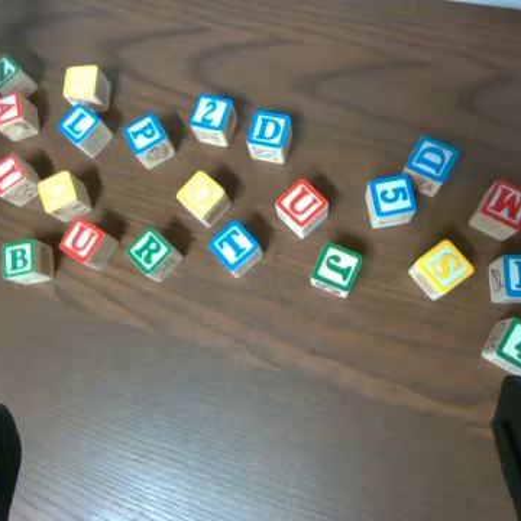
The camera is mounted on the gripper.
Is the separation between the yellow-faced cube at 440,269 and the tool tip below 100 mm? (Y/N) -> N.
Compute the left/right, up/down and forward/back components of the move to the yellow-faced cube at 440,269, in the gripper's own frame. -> 140 mm right; 74 mm down; 228 mm forward.
